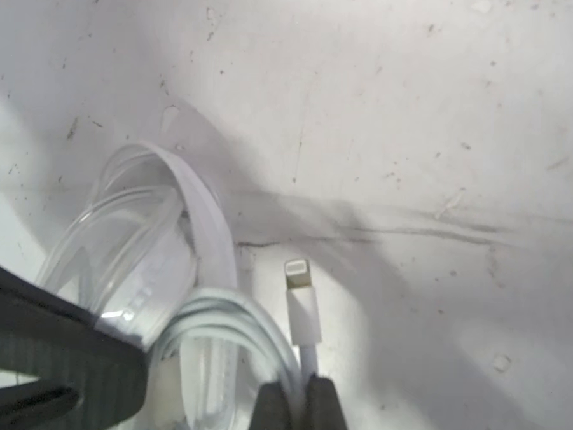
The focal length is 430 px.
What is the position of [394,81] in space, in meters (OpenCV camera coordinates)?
(0.030, -0.035, 0.115)

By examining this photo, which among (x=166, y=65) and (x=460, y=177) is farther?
(x=166, y=65)

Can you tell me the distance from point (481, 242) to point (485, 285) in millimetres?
10

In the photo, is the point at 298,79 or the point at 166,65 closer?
the point at 298,79

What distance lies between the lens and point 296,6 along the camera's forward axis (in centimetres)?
12.7

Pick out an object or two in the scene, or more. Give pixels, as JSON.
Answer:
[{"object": "white cable", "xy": [217, 309]}]

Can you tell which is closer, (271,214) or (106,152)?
(271,214)

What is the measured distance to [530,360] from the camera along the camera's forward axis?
0.10m

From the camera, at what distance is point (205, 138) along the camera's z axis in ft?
0.47

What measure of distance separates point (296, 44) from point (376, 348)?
85mm

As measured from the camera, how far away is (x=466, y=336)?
111 mm

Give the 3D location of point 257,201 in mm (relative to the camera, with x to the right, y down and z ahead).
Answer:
(-9, -5, 135)

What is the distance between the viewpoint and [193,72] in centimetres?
14.5

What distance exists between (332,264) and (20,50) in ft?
0.57

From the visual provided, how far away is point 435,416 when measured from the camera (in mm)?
116

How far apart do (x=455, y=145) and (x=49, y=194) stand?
0.529ft

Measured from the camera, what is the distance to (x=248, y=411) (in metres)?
0.14

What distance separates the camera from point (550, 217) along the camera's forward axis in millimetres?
101
